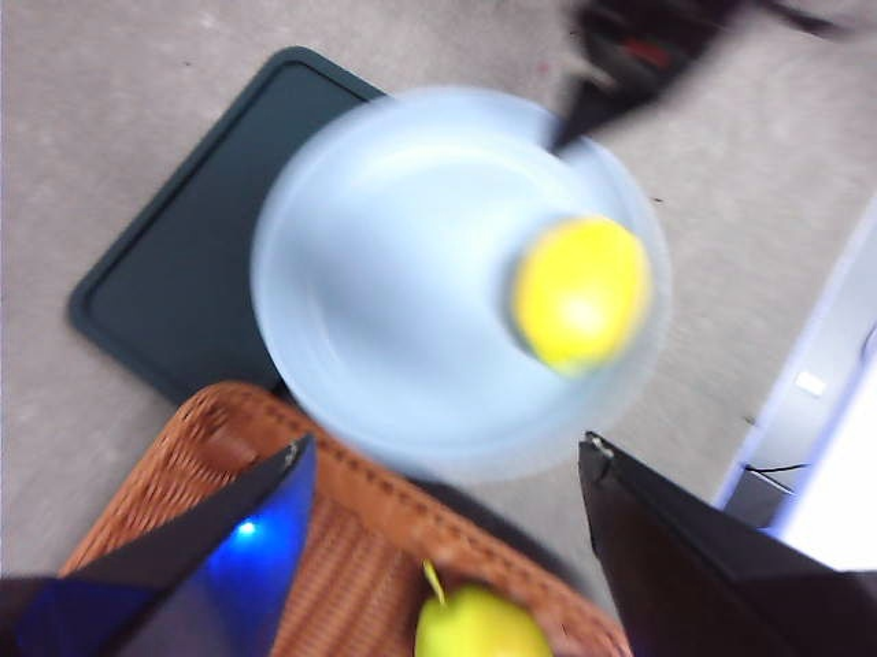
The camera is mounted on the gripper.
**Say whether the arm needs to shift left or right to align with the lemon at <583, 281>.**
Hmm, right.

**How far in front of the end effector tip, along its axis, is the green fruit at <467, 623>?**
The green fruit at <467, 623>: 128 millimetres.

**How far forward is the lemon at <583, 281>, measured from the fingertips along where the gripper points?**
That'd be 152 millimetres.

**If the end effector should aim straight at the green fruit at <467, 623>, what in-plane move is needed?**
10 millimetres right and 177 millimetres down should do it.

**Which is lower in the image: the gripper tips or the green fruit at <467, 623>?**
The green fruit at <467, 623> is lower in the image.

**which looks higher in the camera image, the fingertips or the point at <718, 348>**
In the camera image, the point at <718, 348> appears higher than the fingertips.

